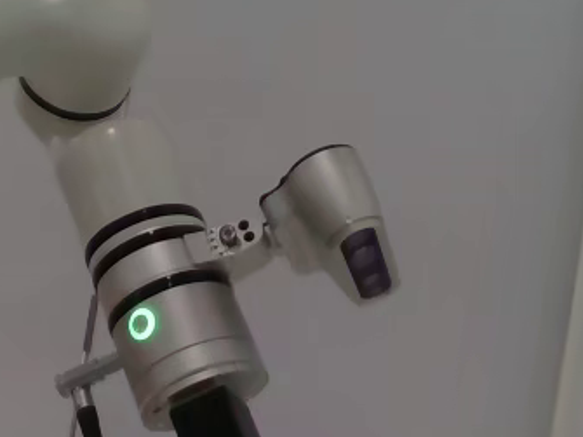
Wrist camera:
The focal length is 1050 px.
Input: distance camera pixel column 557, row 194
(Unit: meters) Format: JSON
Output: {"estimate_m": 0.808}
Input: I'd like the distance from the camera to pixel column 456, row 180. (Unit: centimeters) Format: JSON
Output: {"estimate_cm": 78.9}
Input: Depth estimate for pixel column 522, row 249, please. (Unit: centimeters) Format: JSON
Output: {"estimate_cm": 80.9}
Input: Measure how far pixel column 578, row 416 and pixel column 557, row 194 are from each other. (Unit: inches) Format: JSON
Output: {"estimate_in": 6.6}
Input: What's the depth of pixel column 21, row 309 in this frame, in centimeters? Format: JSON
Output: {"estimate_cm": 74.3}
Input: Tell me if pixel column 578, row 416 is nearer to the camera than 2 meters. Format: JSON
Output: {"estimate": true}
